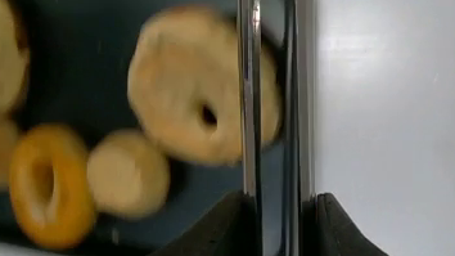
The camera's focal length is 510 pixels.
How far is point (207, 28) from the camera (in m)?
0.32
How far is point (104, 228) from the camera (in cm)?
43.1
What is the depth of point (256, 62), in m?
0.33
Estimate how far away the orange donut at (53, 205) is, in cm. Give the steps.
True size ≈ 10.3 cm
Opposite edges: (41, 125), (60, 249)
Size in pixels = √((60 - 41)² + (249 - 125)²) = 125 px
Distance = focal length × true size / size in pixels = 510 × 10.3 / 125 = 42.0 cm
